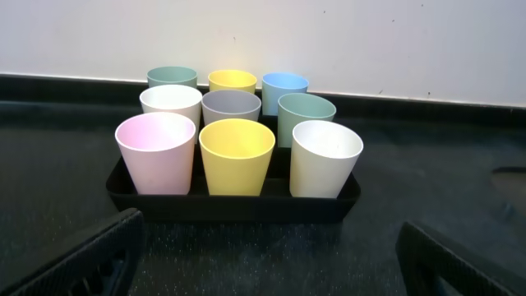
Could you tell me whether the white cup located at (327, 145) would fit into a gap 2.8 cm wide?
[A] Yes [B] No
B
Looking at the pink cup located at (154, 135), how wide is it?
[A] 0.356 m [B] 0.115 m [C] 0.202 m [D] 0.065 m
D
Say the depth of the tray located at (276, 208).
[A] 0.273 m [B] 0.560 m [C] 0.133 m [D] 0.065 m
A
